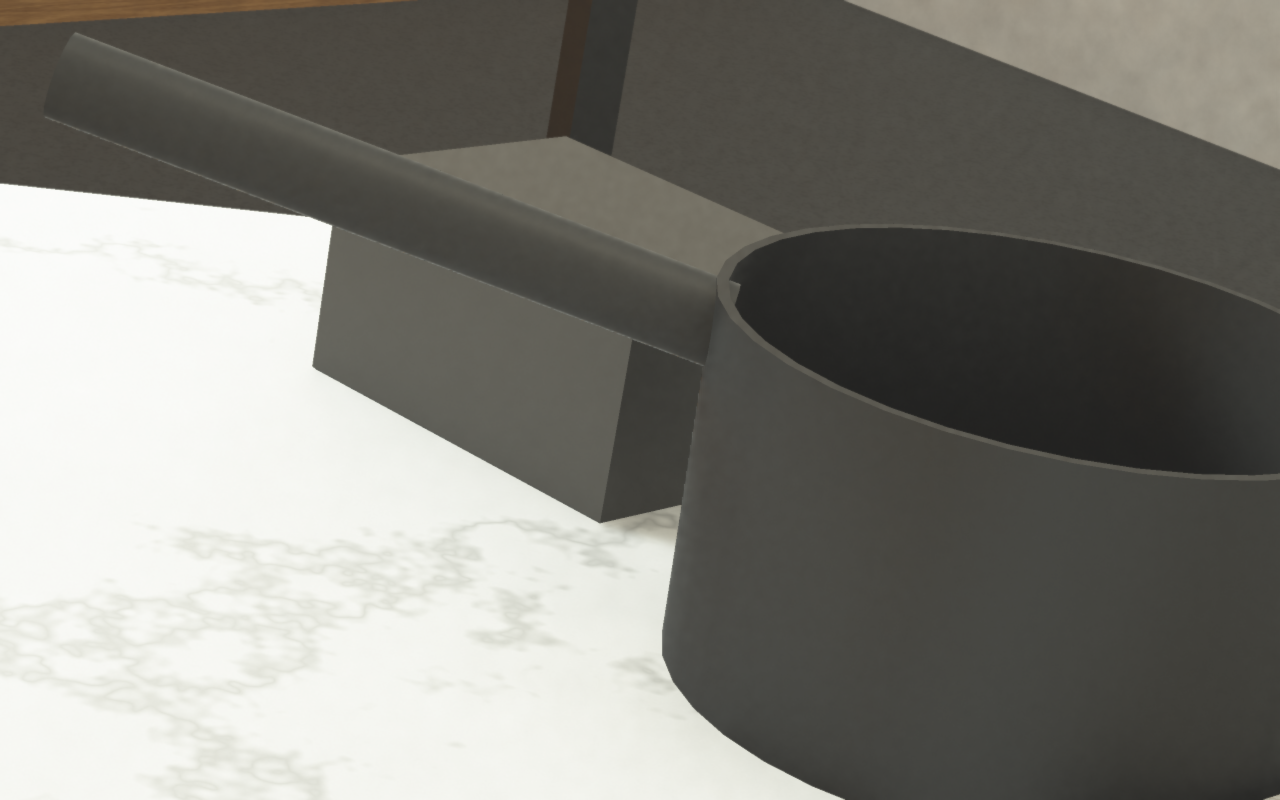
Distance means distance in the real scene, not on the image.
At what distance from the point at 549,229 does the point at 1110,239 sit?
2.83m

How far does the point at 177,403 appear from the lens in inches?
37.43

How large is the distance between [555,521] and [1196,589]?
21.4cm

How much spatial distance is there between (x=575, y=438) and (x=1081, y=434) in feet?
0.45

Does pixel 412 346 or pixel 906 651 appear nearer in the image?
pixel 906 651

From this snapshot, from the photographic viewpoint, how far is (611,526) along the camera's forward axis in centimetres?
91.9

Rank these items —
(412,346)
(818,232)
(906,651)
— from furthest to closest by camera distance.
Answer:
(412,346), (818,232), (906,651)

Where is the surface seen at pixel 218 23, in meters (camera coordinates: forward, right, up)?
(3.818, -0.473, 0.422)

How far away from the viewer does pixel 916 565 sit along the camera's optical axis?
762 mm

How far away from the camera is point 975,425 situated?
0.92m

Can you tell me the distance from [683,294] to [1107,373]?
0.14 meters

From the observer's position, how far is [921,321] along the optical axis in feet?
2.97

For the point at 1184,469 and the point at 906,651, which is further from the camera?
the point at 1184,469

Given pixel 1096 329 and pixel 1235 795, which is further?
pixel 1096 329

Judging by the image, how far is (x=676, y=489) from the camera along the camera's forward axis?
0.94 metres

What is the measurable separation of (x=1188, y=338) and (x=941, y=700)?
0.556 feet

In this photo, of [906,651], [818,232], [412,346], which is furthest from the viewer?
[412,346]

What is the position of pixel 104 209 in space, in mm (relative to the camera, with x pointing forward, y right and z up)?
(1100, -173, 62)

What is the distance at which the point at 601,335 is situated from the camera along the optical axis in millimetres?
908

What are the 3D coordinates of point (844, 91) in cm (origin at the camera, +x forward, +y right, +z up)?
(400.0, 24.0, 36.2)

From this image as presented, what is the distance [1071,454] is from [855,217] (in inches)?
102.80

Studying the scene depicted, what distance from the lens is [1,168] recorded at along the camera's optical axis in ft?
10.49

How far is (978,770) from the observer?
0.77 m
